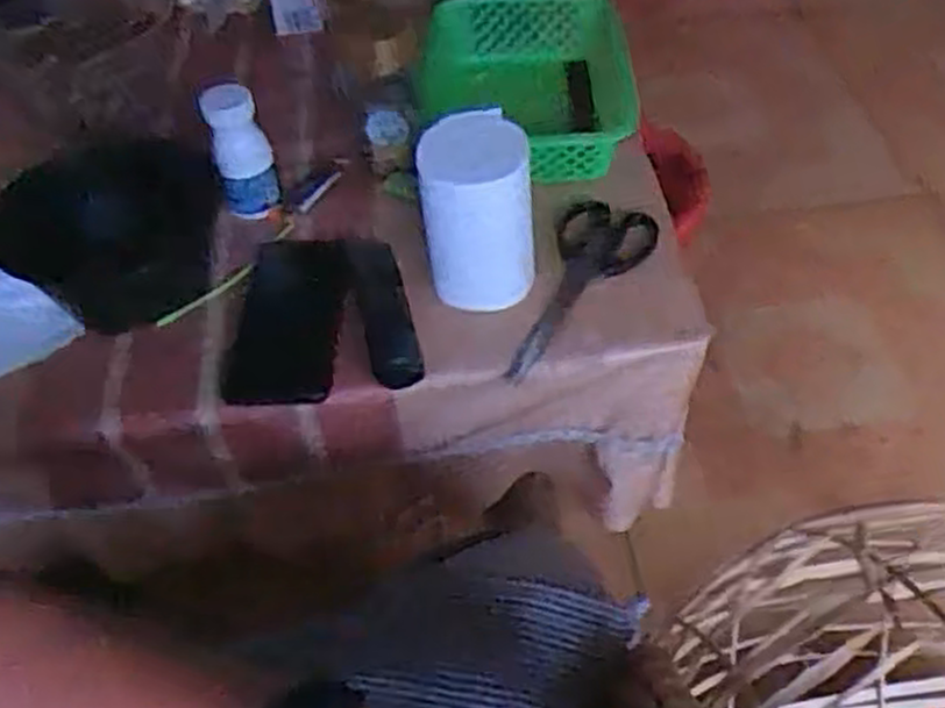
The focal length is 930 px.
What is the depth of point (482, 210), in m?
0.67
